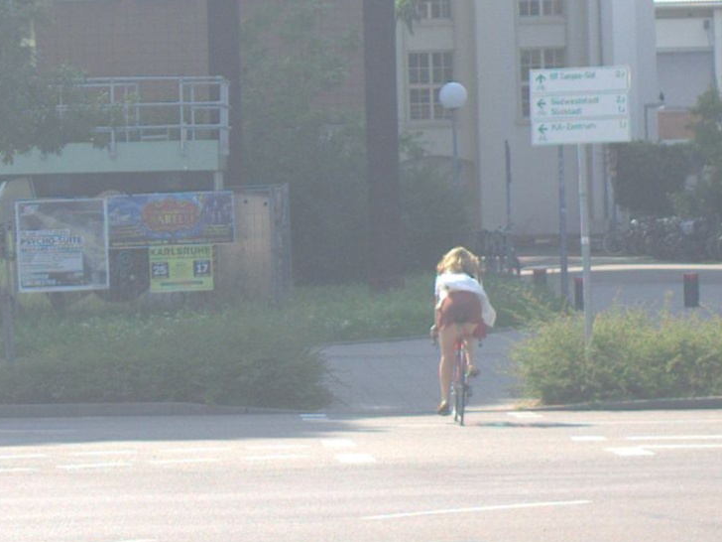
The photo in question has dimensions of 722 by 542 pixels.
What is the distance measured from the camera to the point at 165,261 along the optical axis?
45937 millimetres

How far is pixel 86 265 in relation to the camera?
147 ft

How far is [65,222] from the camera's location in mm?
44861

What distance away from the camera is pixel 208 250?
45.1m

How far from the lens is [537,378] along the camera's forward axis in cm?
3695

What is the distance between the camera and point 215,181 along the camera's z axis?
4599 centimetres

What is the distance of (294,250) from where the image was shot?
46471 mm

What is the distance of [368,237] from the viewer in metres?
55.7

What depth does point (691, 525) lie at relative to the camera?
1634 centimetres
